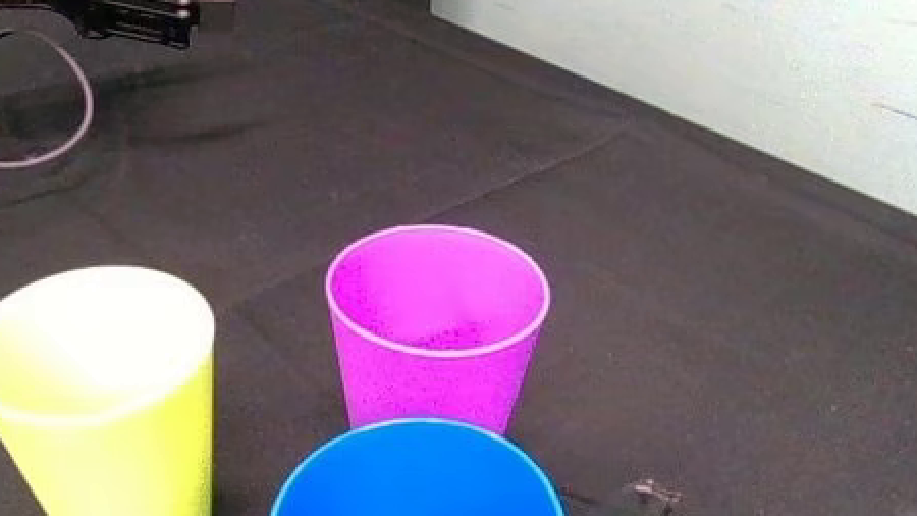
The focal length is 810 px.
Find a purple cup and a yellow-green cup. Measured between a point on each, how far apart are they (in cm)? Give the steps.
Purple cup: pixel (439, 306), depth ≈ 26.7 cm
Yellow-green cup: pixel (86, 368), depth ≈ 23.8 cm
Offset in the image plane ≈ 10.9 cm
Depth offset = 26.7 - 23.8 = 2.9 cm
Total distance = √(offset in the image plane² + depth offset²) = √(10.9² + 2.9²) = 11.3 cm
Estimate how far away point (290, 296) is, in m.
0.362
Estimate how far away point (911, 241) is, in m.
0.409
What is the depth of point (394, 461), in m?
0.176
